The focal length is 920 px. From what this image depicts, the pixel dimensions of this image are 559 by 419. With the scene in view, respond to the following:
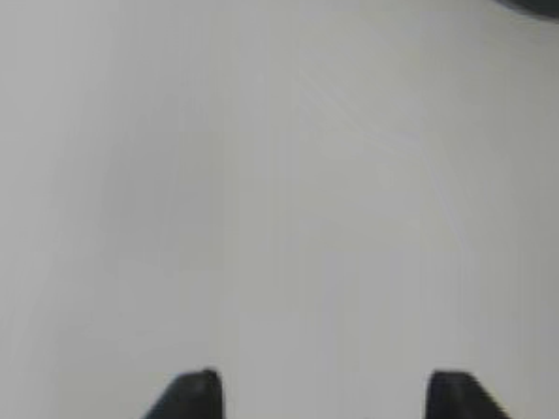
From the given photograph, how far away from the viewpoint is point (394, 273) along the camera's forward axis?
35.3 centimetres

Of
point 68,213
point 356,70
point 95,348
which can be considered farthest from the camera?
point 356,70

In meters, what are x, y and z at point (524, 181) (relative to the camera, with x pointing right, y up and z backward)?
(0.102, 0.012, -0.385)

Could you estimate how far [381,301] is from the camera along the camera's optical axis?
34.4 centimetres

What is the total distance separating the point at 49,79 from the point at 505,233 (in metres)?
0.215

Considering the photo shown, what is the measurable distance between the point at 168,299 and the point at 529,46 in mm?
222

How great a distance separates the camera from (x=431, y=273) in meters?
0.353

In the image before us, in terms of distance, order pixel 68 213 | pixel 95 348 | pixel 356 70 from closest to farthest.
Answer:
pixel 95 348, pixel 68 213, pixel 356 70

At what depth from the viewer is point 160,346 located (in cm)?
33.1

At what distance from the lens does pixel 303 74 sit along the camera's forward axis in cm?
43.0

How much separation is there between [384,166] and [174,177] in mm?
89

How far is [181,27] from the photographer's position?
0.452m

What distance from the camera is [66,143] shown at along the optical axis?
39.7 cm

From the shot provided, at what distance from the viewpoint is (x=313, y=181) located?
38.4 cm

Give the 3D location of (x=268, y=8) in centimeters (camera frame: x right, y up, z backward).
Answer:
(-0.6, 10.1, -46.2)

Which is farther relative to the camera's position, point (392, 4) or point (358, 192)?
point (392, 4)

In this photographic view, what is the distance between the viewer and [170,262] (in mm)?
356

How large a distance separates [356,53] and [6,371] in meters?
0.218

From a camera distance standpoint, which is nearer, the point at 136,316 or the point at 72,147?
the point at 136,316

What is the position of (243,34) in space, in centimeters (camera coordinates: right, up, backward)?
(-1.7, 8.5, -44.8)

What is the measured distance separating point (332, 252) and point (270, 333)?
0.145ft

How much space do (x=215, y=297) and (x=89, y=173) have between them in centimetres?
8.3

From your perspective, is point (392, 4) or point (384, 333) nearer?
point (384, 333)
